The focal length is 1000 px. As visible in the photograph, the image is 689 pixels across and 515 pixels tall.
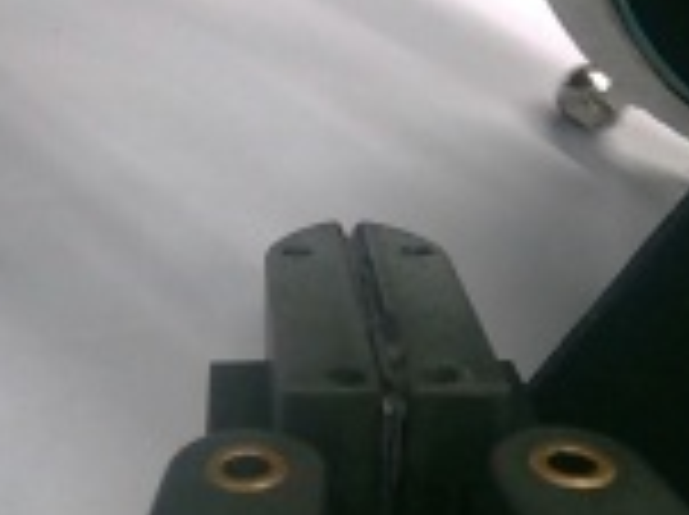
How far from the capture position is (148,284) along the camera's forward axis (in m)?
0.142

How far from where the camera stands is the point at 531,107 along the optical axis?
0.185m

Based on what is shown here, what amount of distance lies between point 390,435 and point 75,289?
7.6 cm

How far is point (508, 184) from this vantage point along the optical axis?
0.171 m

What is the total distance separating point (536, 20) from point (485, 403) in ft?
0.465

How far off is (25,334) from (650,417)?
8.3 cm

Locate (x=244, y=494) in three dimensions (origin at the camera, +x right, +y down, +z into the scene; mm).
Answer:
(-7, 16, 66)

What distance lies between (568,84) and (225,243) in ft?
0.249

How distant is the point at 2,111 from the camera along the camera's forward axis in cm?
15.6

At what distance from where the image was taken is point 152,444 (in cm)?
12.7

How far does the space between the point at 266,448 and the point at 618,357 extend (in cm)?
3.4

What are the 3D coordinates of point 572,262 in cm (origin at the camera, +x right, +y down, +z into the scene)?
(3.6, 0.1, 16.4)

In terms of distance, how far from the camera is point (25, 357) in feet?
0.427

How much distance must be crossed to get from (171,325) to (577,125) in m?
0.088

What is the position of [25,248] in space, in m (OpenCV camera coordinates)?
(-0.047, -0.001, 0.141)

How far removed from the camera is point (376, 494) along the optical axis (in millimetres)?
77

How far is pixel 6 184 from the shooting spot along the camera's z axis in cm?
14.7

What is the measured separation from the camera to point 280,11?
0.613ft
